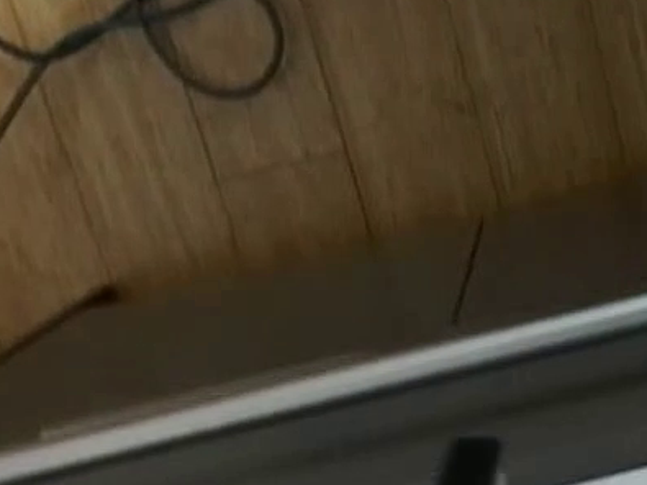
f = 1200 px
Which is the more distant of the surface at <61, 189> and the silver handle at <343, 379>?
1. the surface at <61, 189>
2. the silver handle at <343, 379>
1. the surface at <61, 189>
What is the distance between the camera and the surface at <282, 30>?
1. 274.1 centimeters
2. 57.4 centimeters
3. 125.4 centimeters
3. 125.4 centimeters
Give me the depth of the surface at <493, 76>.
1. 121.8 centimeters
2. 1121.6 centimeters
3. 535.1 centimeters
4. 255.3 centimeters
1. 121.8 centimeters
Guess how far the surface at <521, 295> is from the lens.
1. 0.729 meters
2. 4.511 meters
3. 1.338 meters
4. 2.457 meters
1. 0.729 meters
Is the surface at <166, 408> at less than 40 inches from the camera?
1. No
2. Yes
2. Yes
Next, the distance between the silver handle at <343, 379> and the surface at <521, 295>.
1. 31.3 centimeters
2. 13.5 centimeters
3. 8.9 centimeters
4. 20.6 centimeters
1. 31.3 centimeters
